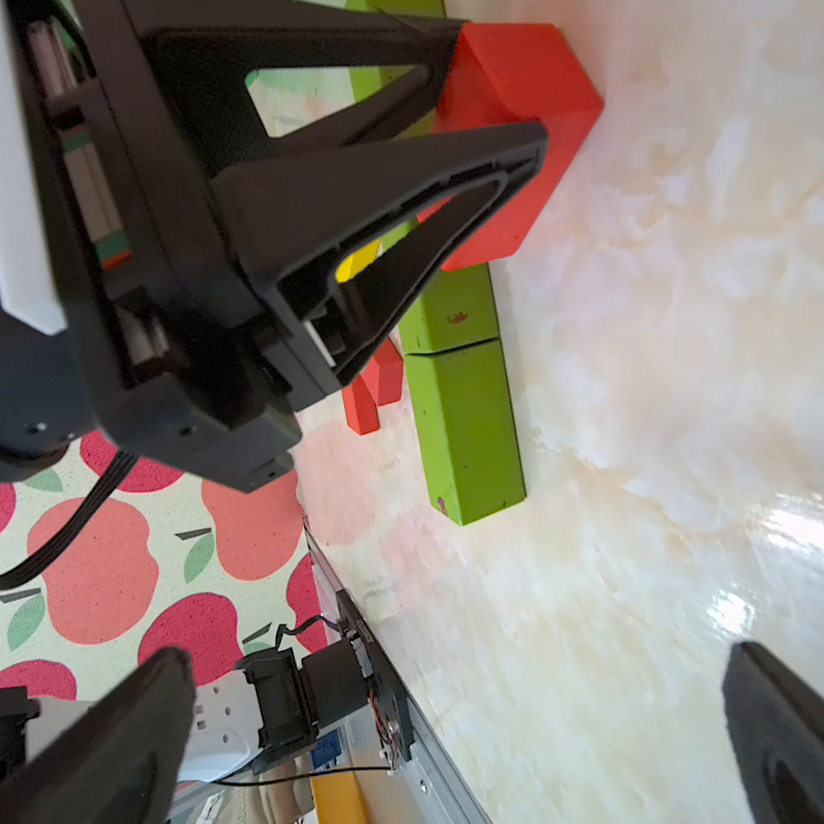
**Question:** If the end effector should aim straight at the red building block at (523, 84), what in-plane move is needed?
**Answer:** 1.7 cm to the right; 8.4 cm up.

**Question:** Compute the depth of the red building block at (523, 84) in camera coordinates.
**Answer:** 13.5 cm.

